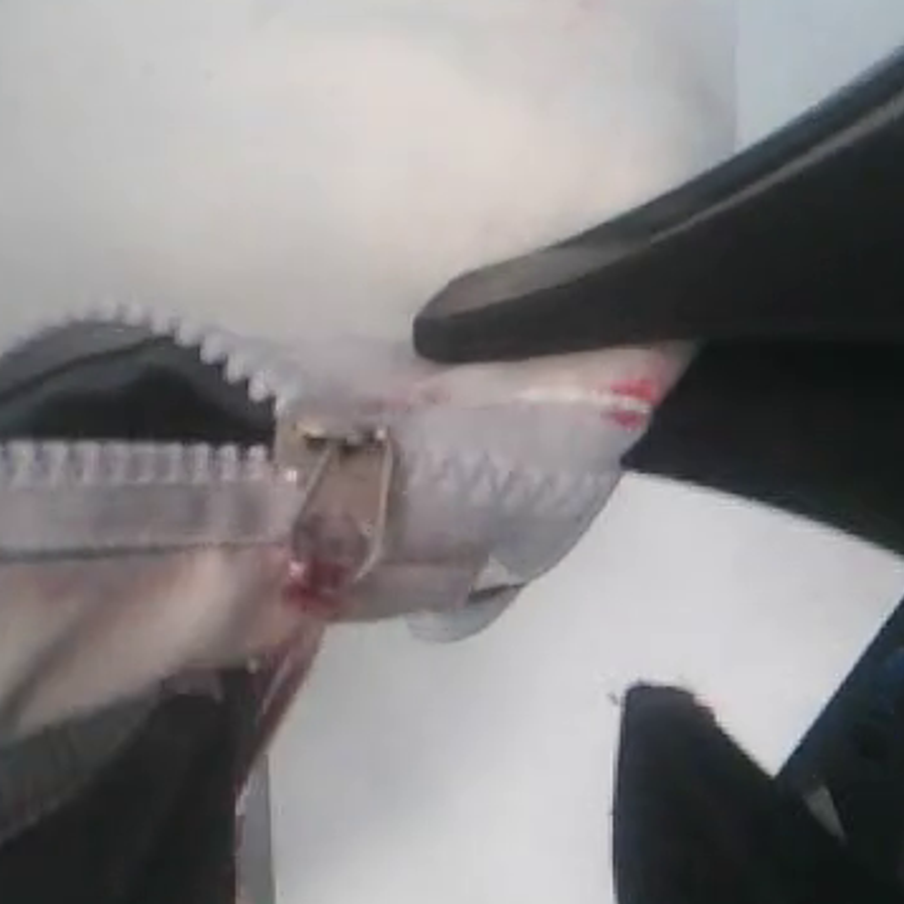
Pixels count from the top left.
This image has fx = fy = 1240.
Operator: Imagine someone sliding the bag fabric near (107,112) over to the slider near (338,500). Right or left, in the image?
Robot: right
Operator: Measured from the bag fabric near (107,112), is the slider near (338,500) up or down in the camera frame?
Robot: down
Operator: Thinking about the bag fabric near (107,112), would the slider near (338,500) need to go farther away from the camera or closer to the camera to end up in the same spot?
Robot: farther
